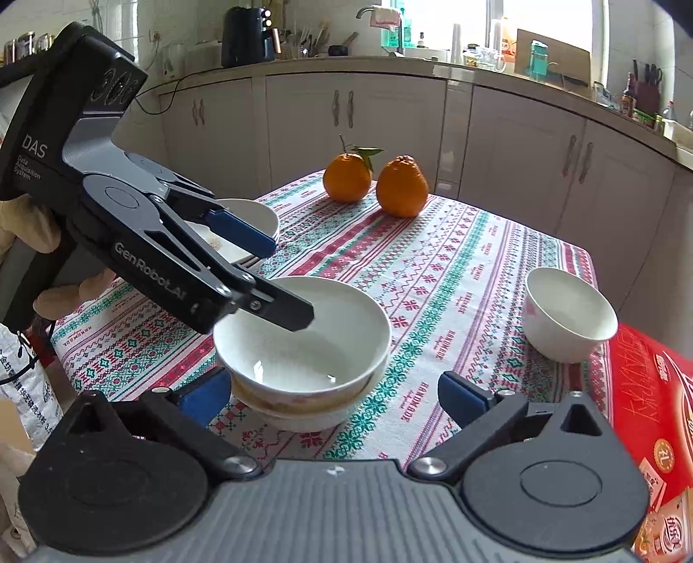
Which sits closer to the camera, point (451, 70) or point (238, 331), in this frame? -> Point (238, 331)
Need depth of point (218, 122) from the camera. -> 1342 millimetres
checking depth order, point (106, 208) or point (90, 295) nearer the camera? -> Point (106, 208)
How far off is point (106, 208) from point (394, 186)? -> 409 millimetres
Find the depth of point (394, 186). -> 442 millimetres
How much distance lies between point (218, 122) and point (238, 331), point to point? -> 1527 millimetres
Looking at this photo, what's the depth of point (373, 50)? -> 1230 millimetres
